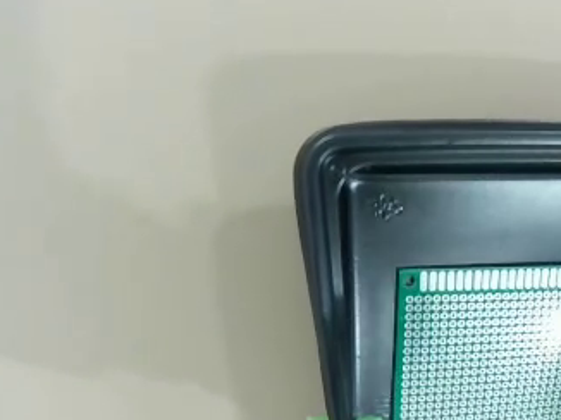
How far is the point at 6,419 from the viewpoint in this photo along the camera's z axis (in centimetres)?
18.2

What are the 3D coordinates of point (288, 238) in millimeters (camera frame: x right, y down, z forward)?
(2, 8, 167)

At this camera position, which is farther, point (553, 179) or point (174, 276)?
point (174, 276)

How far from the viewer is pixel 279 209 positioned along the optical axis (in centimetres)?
16.6

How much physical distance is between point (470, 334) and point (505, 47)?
0.078m

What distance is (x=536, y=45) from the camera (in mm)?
154

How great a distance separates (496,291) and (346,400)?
52 millimetres

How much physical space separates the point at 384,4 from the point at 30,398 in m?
0.156

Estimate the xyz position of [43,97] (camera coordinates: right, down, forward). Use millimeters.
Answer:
(-65, -32, 162)

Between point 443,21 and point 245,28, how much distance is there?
5.1cm

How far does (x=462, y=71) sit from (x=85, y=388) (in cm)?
14.2

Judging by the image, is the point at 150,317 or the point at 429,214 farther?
the point at 150,317

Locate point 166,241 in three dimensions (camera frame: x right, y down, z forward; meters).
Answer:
(-0.031, 0.008, 0.168)

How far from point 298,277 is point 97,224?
0.058 metres

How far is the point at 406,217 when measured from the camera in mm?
153

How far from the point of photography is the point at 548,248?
0.503 ft

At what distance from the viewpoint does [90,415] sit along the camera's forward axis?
18.0cm

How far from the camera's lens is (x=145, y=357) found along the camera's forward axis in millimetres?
175

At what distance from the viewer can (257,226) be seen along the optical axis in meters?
0.167

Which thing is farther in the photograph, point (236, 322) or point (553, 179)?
point (236, 322)

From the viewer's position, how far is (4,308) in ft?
0.571
